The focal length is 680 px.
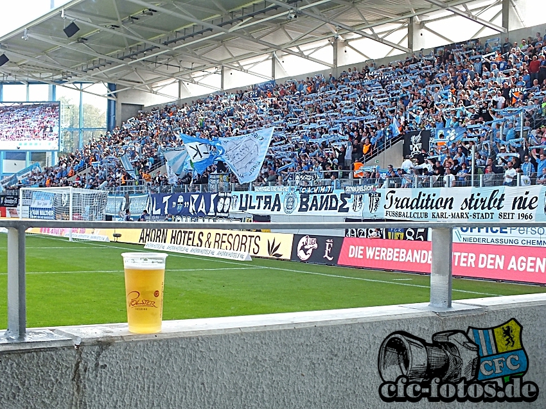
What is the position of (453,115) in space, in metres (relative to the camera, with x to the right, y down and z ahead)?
(6.24, -3.08, 23.64)

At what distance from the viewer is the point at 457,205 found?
59.2 feet

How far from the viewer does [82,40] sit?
40000mm

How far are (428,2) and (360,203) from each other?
13057 millimetres

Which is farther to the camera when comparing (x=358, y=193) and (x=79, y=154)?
(x=79, y=154)

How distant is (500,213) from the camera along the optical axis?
16859 millimetres

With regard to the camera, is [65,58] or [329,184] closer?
[329,184]

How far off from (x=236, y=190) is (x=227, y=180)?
4.55 m

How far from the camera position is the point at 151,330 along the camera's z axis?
2895 mm

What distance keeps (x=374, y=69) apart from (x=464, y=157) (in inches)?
468

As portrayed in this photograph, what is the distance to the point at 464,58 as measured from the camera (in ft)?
87.8

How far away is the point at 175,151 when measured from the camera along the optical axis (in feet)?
105

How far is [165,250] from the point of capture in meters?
21.8

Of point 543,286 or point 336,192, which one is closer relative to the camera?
point 543,286

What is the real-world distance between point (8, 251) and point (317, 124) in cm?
2890

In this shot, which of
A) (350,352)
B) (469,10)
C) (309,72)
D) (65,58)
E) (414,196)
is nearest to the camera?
(350,352)

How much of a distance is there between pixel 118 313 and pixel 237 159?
17.3 meters

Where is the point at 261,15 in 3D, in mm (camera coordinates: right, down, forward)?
(-577, -9198, 33250)

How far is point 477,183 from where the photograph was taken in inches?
727

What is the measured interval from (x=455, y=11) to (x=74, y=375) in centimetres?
2708

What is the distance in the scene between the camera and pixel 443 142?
22953 millimetres

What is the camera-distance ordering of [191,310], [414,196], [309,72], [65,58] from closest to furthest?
[191,310] < [414,196] < [309,72] < [65,58]

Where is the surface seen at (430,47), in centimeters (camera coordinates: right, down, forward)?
(732, -730, 3178)
